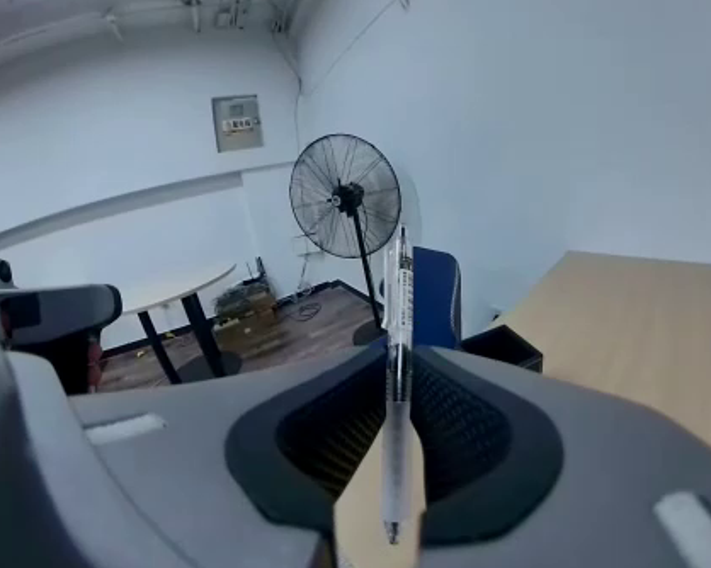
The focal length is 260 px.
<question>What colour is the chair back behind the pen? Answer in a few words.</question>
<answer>Dark blue.</answer>
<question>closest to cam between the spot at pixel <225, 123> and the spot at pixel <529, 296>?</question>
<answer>the spot at pixel <529, 296></answer>
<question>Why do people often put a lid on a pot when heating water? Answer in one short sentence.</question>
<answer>A lid keeps heat in, so the water boils sooner.</answer>
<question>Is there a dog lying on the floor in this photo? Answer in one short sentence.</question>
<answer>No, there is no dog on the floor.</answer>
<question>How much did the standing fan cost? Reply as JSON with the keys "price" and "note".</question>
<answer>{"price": null, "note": "The photo doesn't show what the fan cost, so I can't tell."}</answer>
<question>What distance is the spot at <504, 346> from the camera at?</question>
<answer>0.35 m</answer>
